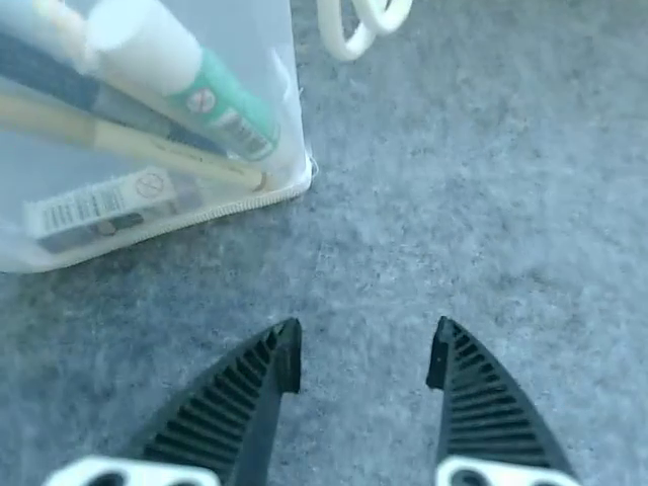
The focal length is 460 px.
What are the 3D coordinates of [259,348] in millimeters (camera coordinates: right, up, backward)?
(-20, -27, -117)

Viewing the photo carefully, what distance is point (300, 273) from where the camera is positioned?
0.600 ft

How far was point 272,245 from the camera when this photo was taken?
18.8cm

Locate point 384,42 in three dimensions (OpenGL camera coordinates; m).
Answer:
(0.026, 0.109, -0.246)

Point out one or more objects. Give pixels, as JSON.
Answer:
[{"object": "glue stick", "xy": [181, 66]}]

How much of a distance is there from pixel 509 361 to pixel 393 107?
129 millimetres

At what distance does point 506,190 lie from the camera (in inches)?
8.06

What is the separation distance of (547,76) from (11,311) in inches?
10.48

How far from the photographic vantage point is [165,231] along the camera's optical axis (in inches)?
7.38

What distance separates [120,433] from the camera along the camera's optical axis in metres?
0.154

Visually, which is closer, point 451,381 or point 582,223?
point 451,381

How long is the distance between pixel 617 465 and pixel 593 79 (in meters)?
0.186

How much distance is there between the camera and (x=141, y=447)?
0.260 ft

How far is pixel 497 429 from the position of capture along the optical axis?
0.273ft

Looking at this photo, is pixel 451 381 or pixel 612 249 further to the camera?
pixel 612 249

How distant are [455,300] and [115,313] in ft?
0.428

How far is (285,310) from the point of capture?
17.6 centimetres

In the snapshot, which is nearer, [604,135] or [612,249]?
[612,249]
